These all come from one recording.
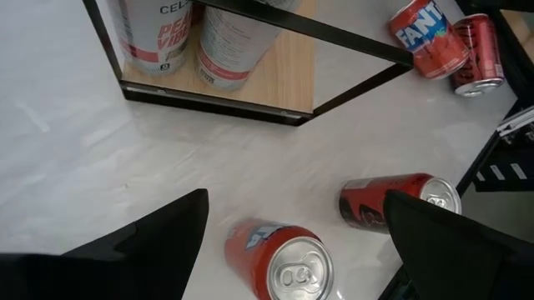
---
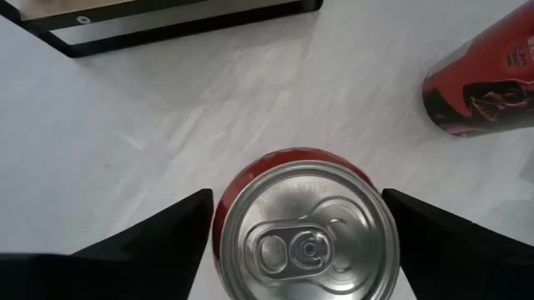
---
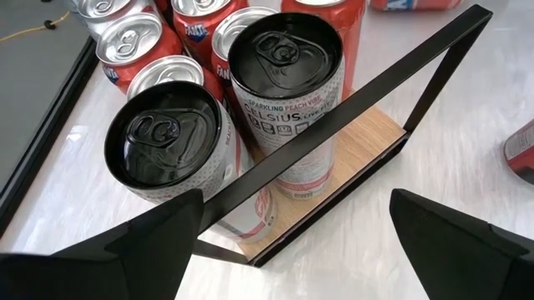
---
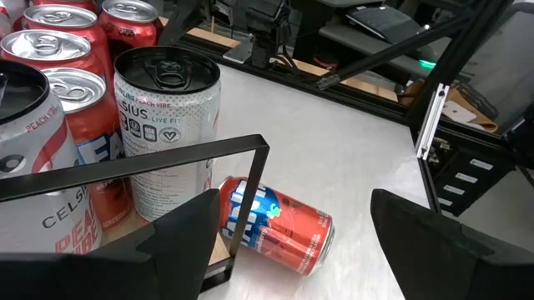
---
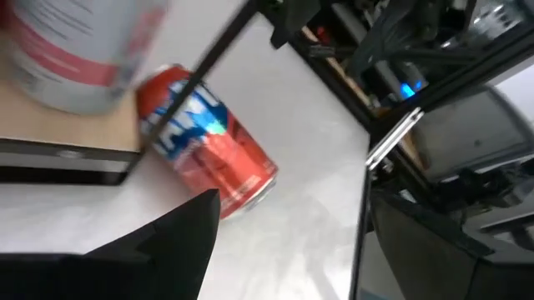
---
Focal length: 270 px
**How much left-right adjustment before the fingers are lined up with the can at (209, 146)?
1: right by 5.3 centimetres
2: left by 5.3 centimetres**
2

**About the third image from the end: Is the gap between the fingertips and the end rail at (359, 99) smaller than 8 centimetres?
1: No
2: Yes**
2

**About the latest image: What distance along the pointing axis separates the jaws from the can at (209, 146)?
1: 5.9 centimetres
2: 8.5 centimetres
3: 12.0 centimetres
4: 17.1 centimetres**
2

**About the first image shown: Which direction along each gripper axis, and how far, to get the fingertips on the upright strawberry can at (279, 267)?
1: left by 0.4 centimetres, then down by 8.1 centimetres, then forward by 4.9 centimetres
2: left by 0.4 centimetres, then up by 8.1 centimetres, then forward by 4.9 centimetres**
1

